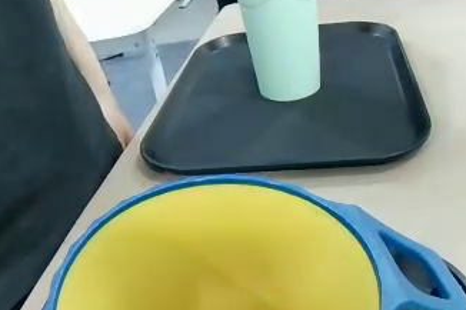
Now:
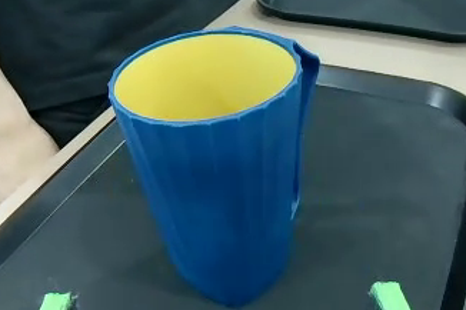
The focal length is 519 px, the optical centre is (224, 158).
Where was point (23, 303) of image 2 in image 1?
out of view
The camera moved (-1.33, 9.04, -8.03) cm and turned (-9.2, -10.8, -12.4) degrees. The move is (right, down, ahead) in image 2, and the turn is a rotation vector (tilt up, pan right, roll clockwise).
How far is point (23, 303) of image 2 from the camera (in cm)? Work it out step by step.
Match in image 1: out of view, so can't triangulate
Depth by eye: about 26.6 cm
